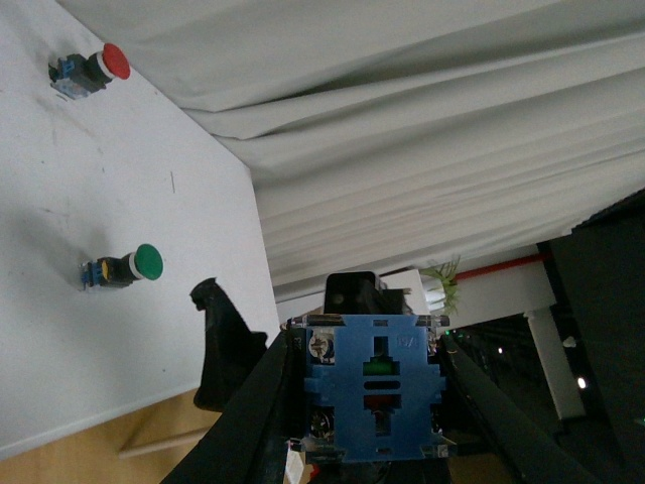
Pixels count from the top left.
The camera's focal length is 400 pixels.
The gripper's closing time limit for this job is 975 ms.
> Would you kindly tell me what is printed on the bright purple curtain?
The curtain is off-white and looks plain, not purple.
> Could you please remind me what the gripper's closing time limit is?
The closing time limit is 975 ms.
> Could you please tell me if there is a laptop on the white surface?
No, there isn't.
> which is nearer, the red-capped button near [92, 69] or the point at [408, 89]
The red-capped button near [92, 69].
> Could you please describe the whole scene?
A black gripper holds a blue component with metal screws in front of the camera. Two push buttons, one with a red cap and one with a green cap, lie on a white surface. A pale curtain hangs behind it, with a plant and a dark area farther back.
